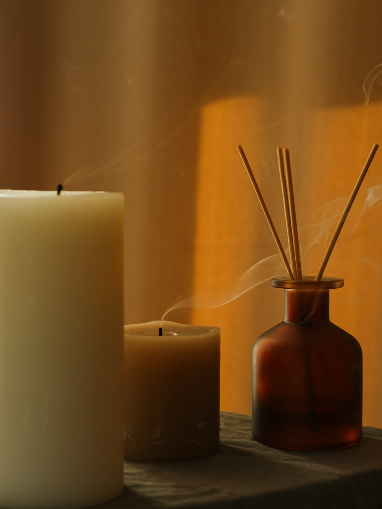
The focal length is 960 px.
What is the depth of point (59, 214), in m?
0.509
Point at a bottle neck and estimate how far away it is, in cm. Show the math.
Pixel: (306, 306)
Opposite edges: (285, 306), (328, 305)
Apparent span = √((328 − 285)² + (306 − 305)²) = 43 px
Physical span ≈ 2.8 cm
Distance from the camera = focal length × physical span ÷ apparent span = 960 × 2.8 ÷ 43 = 62.5 cm
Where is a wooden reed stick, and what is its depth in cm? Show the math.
Pixel: (346, 211)
Opposite edges: (316, 280), (376, 144)
Apparent span = √((376 − 316)² + (280 − 144)²) = 149 px
Physical span ≈ 9.5 cm
Distance from the camera = focal length × physical span ÷ apparent span = 960 × 9.5 ÷ 149 = 61.2 cm
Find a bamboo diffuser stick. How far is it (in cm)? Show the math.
Pixel: (265, 210)
Opposite edges: (238, 145), (292, 278)
Apparent span = √((292 − 238)² + (278 − 145)²) = 144 px
Physical span ≈ 9.4 cm
Distance from the camera = focal length × physical span ÷ apparent span = 960 × 9.4 ÷ 144 = 62.7 cm
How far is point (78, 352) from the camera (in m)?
0.512
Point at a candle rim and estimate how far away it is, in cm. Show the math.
Pixel: (168, 327)
Opposite edges: (123, 328), (219, 329)
Apparent span = √((219 − 123)² + (329 − 328)²) = 96 px
Physical span ≈ 6.2 cm
Distance from the camera = focal length × physical span ÷ apparent span = 960 × 6.2 ÷ 96 = 62.0 cm
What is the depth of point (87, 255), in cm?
51.4
